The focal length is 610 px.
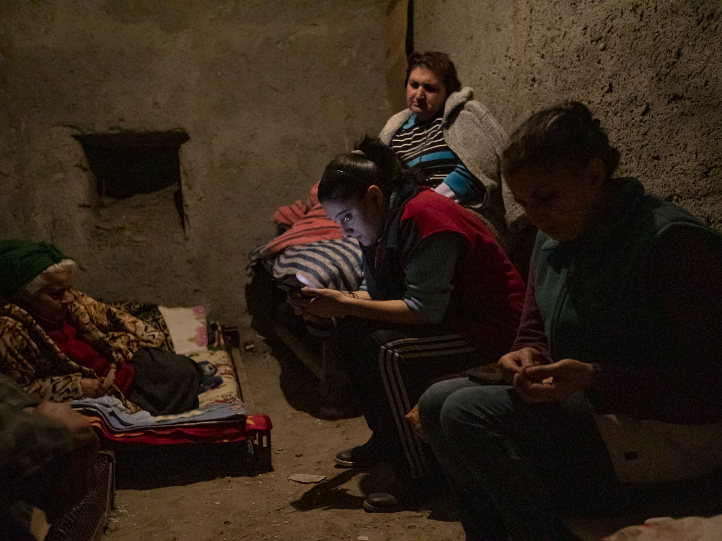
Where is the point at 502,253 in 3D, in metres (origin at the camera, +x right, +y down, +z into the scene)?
(0.51, -0.06, 2.22)

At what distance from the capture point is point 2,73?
3948 mm

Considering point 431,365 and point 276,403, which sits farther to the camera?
point 276,403

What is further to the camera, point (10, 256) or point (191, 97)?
point (191, 97)

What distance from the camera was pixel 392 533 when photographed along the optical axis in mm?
2034

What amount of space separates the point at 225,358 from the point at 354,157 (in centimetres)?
187

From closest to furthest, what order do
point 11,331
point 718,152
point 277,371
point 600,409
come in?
1. point 600,409
2. point 718,152
3. point 11,331
4. point 277,371

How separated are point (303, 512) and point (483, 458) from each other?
102 centimetres

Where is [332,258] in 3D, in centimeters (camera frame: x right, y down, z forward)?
(-14, -6, 316)

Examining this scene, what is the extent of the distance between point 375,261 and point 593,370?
113 cm

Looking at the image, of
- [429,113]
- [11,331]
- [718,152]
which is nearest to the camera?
[718,152]

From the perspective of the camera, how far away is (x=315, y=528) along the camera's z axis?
2.12m

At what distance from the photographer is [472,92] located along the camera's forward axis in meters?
3.14

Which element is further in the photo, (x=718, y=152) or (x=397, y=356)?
(x=397, y=356)

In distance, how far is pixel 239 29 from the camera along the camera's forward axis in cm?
423

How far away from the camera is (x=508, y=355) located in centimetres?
153

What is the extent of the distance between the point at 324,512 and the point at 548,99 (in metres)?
1.94

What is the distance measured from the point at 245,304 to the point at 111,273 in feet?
3.12

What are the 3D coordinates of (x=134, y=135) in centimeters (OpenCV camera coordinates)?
(-157, -94, 421)

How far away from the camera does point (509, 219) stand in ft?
9.41

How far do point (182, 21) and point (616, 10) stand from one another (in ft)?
9.86

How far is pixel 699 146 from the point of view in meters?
1.83

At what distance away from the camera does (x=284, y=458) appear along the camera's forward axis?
2.78 meters
